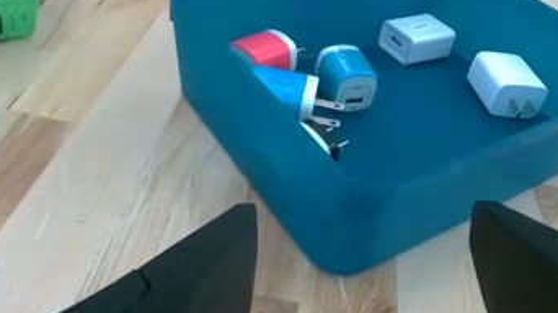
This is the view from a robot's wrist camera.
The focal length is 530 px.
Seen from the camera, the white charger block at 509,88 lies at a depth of 360 mm.
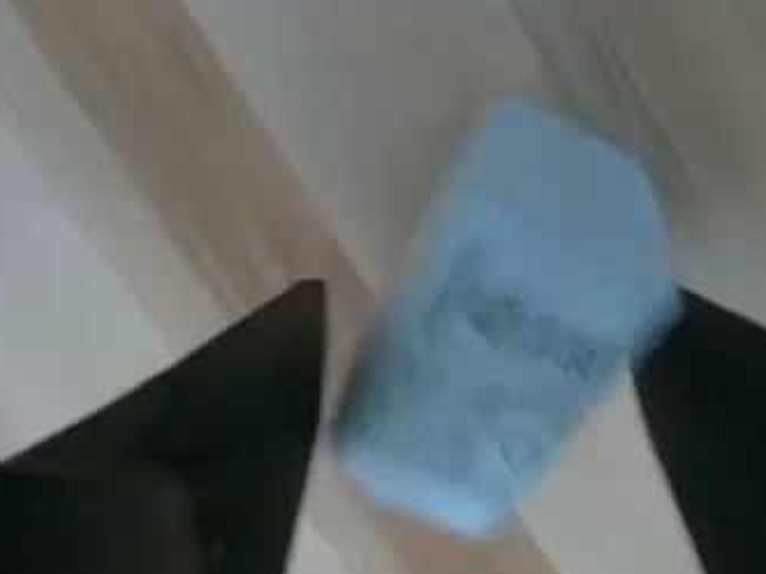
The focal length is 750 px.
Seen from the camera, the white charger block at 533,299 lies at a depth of 88 mm.
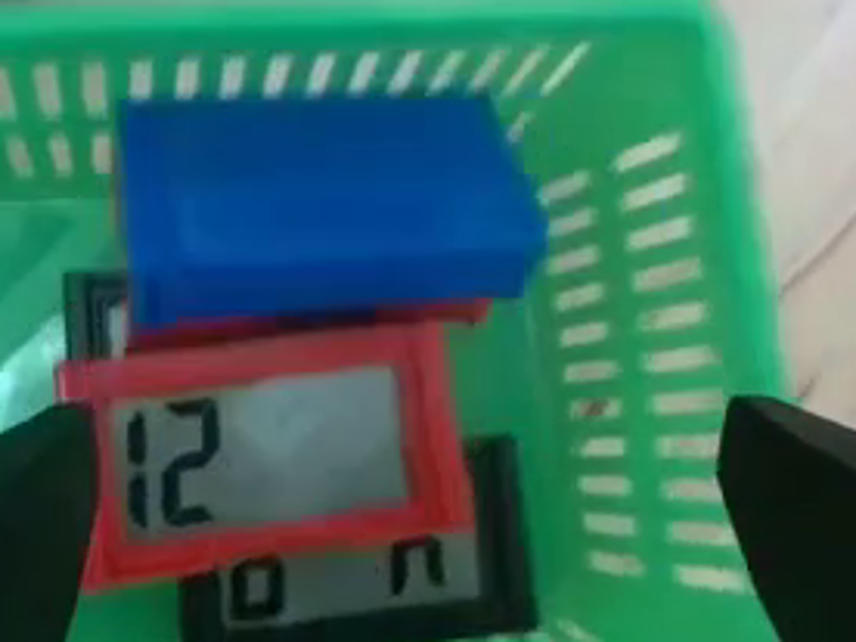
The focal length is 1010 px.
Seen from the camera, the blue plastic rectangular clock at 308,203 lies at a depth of 148 mm.
